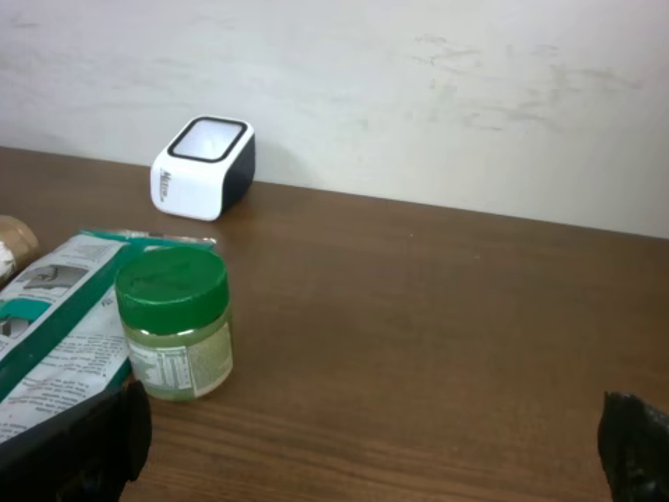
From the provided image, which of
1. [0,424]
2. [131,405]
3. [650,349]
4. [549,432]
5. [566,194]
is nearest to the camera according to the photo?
[131,405]

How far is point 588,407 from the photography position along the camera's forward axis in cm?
31.6

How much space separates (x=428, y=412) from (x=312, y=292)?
161mm

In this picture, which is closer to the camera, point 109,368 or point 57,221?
point 109,368

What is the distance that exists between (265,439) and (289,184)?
41.9cm

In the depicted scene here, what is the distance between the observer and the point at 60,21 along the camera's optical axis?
59.8 cm

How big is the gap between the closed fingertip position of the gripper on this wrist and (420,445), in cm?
21.5

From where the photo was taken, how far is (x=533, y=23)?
48.5 centimetres

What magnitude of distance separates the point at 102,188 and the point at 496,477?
0.558 meters

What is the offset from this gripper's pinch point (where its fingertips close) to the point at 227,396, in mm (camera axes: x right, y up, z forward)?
(-78, -64, 218)

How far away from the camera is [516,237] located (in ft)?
1.798

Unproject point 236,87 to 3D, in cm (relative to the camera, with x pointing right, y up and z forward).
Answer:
(-12.6, 21.2, 59.2)

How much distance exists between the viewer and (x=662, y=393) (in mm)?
330

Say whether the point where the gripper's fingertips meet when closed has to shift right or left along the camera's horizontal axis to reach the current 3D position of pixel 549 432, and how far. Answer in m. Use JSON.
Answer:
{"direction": "right", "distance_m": 0.139}

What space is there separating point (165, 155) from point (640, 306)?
0.536 meters

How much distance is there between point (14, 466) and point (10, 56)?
751mm

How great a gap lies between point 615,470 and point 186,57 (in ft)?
2.061

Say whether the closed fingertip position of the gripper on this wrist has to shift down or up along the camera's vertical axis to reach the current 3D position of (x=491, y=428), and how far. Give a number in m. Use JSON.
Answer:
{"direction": "down", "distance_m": 0.085}

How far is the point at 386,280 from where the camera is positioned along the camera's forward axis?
0.447 meters

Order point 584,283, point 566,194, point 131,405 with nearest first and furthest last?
point 131,405
point 584,283
point 566,194

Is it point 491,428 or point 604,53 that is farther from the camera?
point 604,53

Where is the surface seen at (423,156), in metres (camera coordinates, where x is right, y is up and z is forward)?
(0.116, 0.123, 0.585)

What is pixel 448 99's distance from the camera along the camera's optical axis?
544 mm

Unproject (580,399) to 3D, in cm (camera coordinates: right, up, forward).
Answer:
(18.2, -11.0, 32.2)

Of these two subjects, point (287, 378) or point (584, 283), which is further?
point (584, 283)

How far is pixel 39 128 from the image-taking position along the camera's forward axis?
682 mm

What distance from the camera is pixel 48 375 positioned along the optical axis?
0.303m
